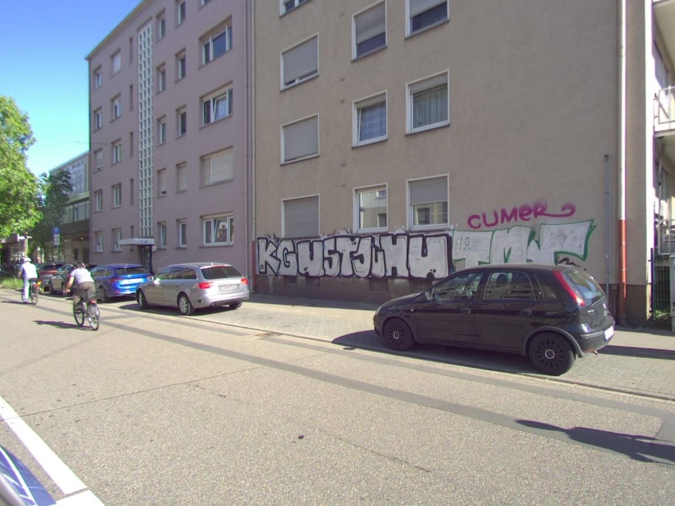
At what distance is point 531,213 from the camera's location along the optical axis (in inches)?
391

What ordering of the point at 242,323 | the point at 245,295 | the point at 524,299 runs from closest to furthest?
the point at 524,299, the point at 242,323, the point at 245,295

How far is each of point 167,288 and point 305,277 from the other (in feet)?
15.1

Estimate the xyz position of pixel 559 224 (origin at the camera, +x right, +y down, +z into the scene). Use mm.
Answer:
(4990, -627, 9512)

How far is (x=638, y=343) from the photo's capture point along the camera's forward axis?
23.6 ft

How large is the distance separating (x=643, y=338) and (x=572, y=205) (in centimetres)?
318

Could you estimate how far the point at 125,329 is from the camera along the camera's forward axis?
1046 cm

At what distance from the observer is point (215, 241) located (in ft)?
66.8

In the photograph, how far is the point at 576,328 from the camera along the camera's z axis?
5.30m

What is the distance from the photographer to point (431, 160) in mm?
11896

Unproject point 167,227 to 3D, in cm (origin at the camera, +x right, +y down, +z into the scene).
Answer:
(-888, -131, 2311)

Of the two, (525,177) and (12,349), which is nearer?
(12,349)

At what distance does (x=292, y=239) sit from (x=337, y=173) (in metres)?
3.14

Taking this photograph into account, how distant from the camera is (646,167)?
27.4 ft

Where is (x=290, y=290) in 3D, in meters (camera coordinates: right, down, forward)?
(-1.72, 1.34, 16.10)

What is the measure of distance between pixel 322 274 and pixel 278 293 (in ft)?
8.54

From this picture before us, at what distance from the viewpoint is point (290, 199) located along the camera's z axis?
53.0ft

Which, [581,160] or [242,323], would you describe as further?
[242,323]

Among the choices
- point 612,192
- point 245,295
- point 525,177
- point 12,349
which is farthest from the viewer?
point 245,295

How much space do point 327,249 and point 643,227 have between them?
357 inches

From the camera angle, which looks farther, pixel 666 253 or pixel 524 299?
pixel 666 253

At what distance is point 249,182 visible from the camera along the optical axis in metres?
17.9

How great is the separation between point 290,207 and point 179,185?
9.12 meters
